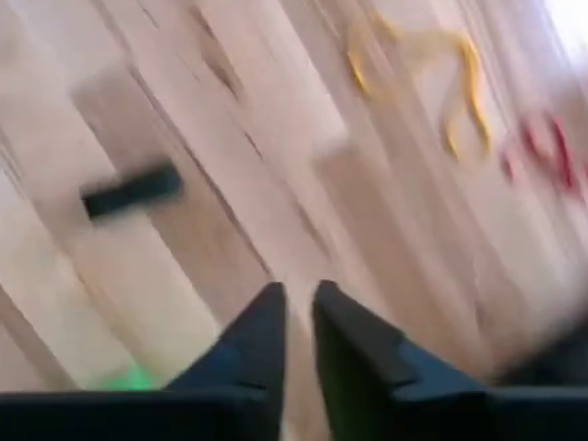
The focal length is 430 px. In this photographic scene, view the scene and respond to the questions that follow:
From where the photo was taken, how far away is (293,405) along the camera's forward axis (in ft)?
0.913

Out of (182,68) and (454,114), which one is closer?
(182,68)

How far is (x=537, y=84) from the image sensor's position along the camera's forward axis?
305mm

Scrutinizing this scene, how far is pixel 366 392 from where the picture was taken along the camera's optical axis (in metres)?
0.068

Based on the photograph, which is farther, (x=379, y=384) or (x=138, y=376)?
(x=138, y=376)

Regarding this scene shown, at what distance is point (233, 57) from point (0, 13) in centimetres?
12.5

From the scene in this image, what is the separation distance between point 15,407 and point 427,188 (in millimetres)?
282

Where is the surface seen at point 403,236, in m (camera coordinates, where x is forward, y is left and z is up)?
(0.288, -0.071, -0.011)

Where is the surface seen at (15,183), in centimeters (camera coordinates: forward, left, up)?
(22.5, 15.3, 2.0)

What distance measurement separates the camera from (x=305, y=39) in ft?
0.855

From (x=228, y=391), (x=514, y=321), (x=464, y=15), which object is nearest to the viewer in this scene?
(x=228, y=391)

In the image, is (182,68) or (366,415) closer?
(366,415)

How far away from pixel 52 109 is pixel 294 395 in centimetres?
22.5

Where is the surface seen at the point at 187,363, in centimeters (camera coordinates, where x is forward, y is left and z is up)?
(25.8, 6.5, -8.8)

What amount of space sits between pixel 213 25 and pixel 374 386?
0.769ft

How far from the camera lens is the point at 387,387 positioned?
0.060 meters

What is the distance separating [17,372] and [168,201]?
0.130 m

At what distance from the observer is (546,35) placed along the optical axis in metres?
0.303

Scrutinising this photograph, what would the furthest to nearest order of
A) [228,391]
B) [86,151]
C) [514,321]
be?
[514,321] → [86,151] → [228,391]

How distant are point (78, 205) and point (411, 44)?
0.225 m

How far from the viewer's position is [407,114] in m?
0.282

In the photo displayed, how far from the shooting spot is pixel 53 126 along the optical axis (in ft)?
0.747

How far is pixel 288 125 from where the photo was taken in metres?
0.262
